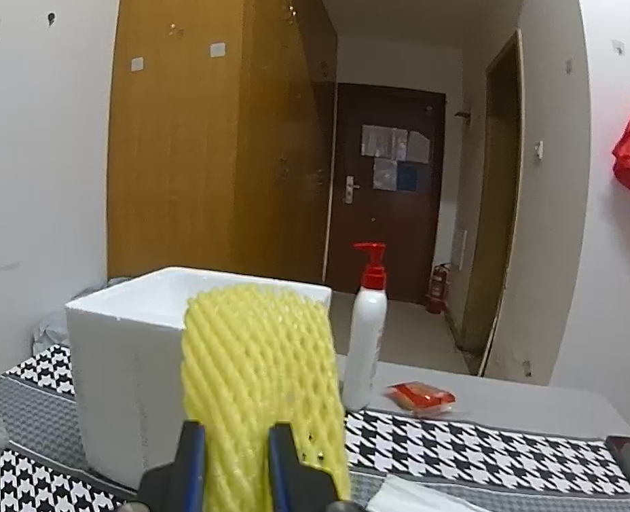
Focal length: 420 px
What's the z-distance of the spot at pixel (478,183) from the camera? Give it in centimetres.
289.1
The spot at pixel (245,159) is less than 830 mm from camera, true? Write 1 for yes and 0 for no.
0
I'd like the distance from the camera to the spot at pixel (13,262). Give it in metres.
1.111
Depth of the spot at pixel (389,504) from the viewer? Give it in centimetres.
30.1
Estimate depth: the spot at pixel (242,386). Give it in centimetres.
13.3
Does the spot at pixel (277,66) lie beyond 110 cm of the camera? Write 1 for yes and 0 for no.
1
